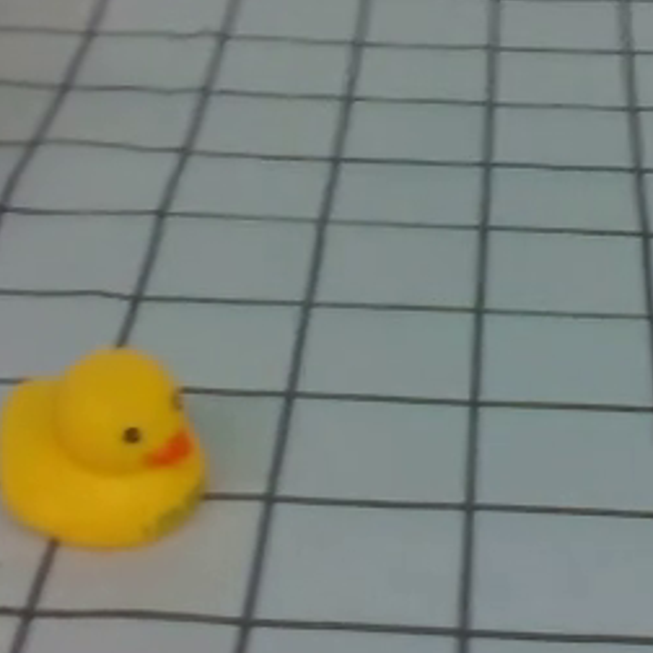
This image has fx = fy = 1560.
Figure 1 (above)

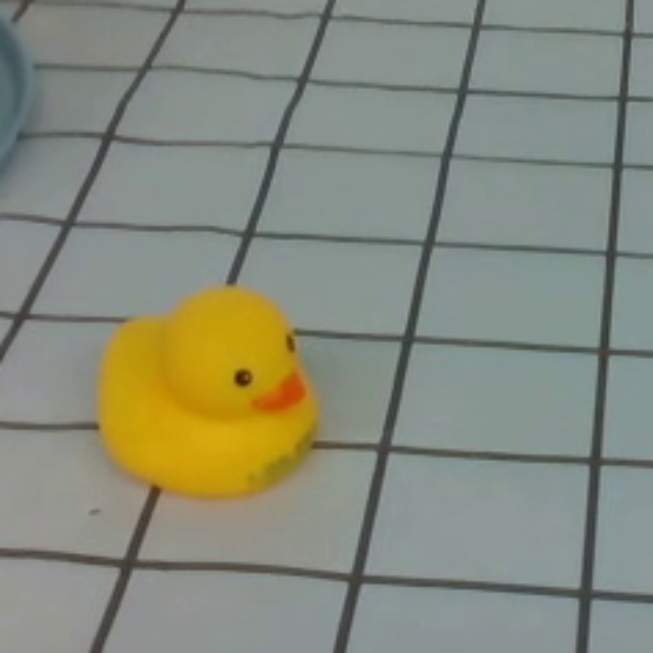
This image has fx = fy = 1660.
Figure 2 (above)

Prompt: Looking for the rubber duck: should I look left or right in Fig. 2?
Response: left

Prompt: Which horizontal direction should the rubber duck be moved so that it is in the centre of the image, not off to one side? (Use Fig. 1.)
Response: right

